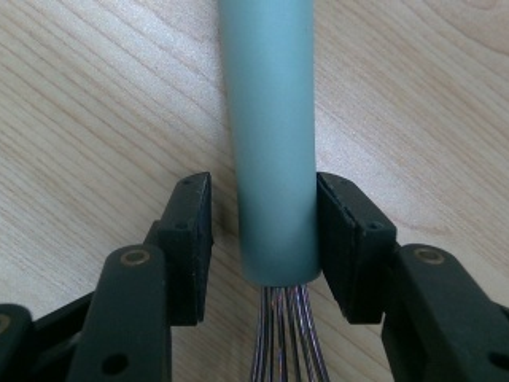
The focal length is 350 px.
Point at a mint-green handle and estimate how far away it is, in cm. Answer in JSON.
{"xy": [264, 26], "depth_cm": 7.4}
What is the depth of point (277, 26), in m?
0.07
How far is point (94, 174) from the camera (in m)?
0.10
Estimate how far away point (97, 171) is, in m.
0.10
